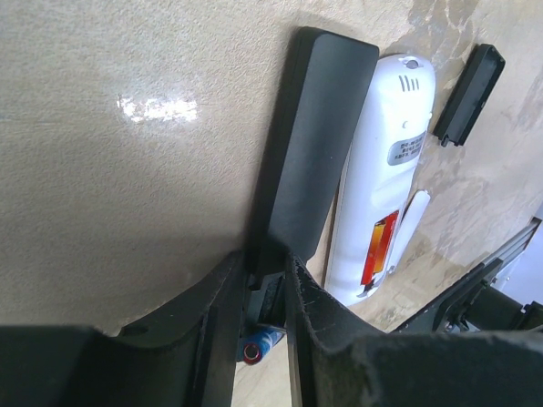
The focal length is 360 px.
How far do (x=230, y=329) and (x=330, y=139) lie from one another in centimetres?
7.6

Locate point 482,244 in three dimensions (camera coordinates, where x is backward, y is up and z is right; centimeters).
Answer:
(-46.4, -5.5, 28.3)

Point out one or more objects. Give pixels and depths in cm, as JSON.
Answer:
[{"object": "black cover", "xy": [469, 94], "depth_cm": 20.6}, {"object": "slim white cover", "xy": [411, 223], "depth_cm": 24.9}, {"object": "black remote", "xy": [309, 135], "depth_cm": 12.4}]

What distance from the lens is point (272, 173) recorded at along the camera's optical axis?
0.126 m

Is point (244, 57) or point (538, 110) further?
point (538, 110)

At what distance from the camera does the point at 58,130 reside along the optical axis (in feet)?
0.282

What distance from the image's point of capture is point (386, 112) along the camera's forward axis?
140mm

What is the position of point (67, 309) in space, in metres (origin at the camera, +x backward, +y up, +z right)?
(-0.111, -0.033, -0.063)

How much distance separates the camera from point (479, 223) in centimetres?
39.6

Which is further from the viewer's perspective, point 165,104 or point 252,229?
point 252,229

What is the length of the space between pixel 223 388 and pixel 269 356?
11.5 cm

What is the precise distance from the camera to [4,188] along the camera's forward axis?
3.34 inches

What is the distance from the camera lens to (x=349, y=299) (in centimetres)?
20.6

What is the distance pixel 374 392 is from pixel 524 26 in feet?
0.918

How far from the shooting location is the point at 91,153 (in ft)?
0.306

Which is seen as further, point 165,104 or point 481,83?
point 481,83

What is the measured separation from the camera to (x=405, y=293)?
1.117 feet

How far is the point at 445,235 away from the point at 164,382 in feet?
1.095
